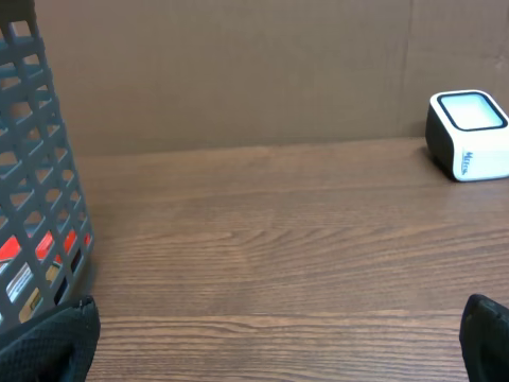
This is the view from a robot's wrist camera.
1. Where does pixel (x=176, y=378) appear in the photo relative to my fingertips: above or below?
below
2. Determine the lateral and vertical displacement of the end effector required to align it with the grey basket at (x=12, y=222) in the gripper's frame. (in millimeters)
160 left, then 37 down
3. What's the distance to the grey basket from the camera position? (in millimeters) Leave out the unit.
209
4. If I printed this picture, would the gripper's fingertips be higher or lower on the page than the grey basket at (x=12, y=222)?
lower
